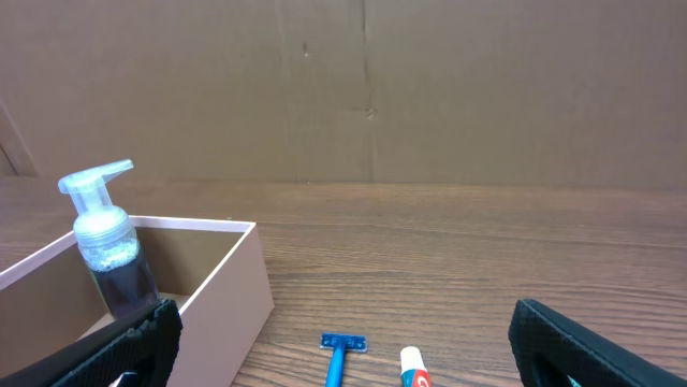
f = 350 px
Input: i need the depth for the blue razor
[mm] Leave out the unit.
Output: 307
Input: left/right + up/down from the tool axis to the blue razor
[mm] Leave out the unit. Use signs: + is right and up.
Output: (+0, -178)
